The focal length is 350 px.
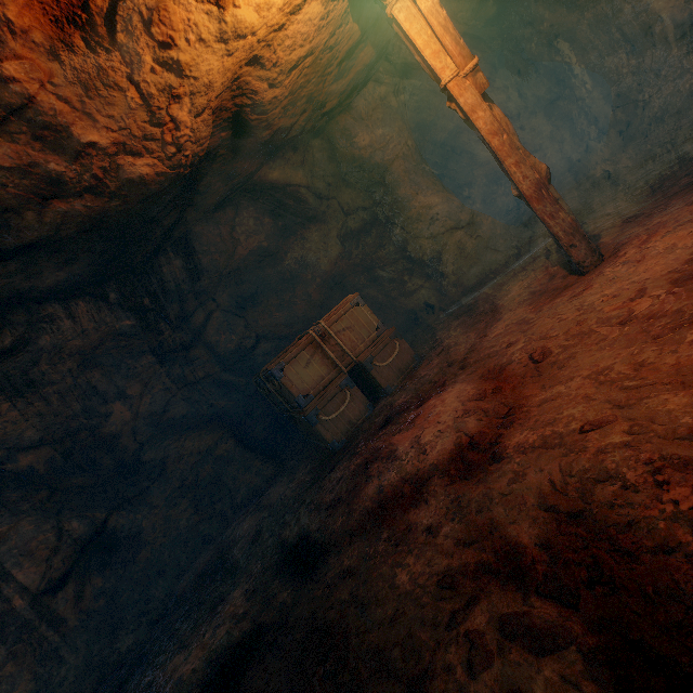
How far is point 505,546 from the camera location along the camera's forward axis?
6.84ft

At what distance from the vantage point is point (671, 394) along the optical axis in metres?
1.99

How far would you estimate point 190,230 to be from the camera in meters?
7.78

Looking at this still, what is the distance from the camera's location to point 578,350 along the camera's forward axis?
10.1 feet

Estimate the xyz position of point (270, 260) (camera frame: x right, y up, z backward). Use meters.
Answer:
(-2.05, 2.31, -9.30)

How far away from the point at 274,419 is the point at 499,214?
541 inches

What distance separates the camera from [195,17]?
127 inches

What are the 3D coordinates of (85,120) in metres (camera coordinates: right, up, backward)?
(-2.57, 2.22, -3.40)

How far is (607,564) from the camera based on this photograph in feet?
5.16

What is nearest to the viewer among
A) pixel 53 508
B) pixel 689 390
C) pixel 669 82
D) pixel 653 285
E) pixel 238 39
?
pixel 689 390

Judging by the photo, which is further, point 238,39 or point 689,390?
point 238,39

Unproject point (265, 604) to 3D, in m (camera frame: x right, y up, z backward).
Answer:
(-0.76, -2.44, -3.27)

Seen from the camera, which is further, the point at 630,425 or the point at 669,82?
the point at 669,82

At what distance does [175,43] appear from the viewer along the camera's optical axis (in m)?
3.28

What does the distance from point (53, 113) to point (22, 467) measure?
19.3 feet

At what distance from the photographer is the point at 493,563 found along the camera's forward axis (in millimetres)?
2025

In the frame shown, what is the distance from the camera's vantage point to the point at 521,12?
852 cm

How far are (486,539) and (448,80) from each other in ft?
15.5

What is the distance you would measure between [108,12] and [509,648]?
5081 millimetres

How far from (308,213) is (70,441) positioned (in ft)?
23.3

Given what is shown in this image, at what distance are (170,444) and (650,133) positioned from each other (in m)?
12.4

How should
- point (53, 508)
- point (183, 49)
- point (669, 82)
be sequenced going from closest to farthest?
point (183, 49) → point (53, 508) → point (669, 82)

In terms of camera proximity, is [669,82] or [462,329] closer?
[462,329]
